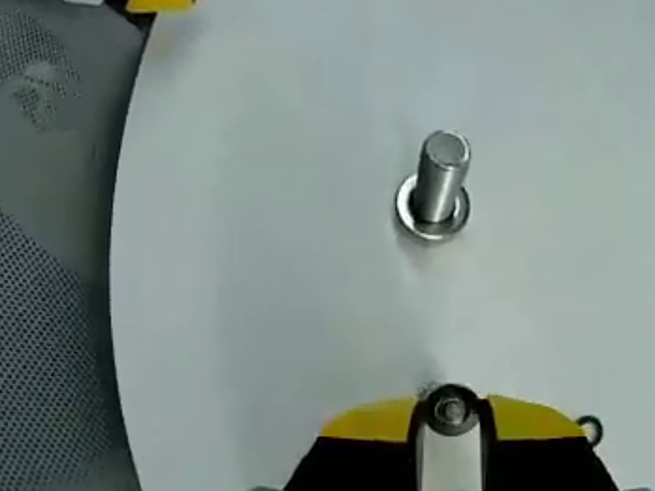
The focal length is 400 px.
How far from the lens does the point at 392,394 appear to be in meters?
0.177

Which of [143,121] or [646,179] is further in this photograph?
[143,121]

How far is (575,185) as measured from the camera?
0.195 metres

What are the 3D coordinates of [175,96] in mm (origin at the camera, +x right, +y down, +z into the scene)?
(-113, -100, 255)

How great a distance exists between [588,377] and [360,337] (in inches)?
4.67

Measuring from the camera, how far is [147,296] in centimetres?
21.0

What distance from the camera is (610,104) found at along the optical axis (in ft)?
0.688

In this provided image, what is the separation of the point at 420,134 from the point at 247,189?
104 millimetres

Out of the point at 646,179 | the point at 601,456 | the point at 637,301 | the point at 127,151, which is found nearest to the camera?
the point at 601,456

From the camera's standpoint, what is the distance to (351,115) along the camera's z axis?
228 millimetres

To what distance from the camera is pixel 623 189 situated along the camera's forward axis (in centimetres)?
19.0

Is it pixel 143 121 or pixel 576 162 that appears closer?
pixel 576 162

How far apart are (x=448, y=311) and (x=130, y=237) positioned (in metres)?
0.188

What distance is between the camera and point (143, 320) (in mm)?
206

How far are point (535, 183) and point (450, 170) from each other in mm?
94

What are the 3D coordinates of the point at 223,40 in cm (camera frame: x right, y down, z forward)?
(-8.8, -15.0, 26.8)

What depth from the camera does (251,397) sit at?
186 mm

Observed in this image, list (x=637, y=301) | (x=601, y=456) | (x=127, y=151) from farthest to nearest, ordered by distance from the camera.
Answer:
(x=127, y=151) → (x=637, y=301) → (x=601, y=456)

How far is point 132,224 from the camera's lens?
226 mm

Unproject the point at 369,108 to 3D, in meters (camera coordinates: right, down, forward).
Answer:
(0.023, -0.082, 0.228)

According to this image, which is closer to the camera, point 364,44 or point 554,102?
point 554,102

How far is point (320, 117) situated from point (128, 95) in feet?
0.579

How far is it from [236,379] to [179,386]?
0.112ft
